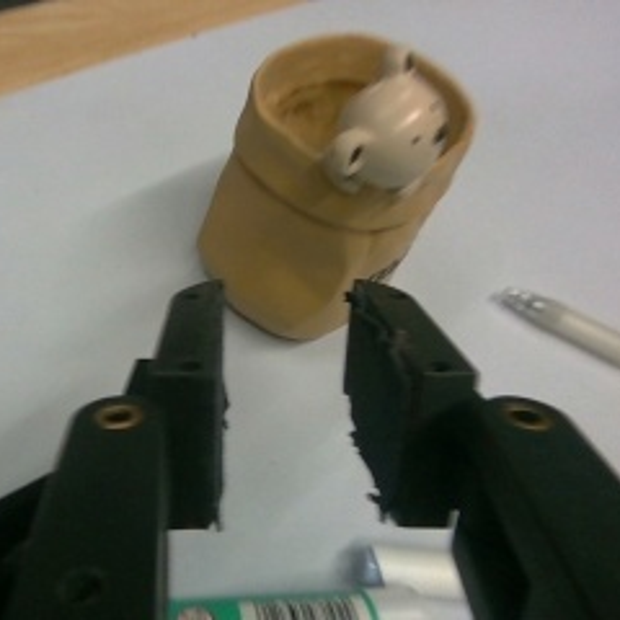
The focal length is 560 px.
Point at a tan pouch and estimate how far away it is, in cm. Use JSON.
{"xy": [298, 238], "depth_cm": 17.3}
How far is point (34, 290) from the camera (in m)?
0.206
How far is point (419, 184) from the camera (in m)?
0.152
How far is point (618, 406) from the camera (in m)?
0.217
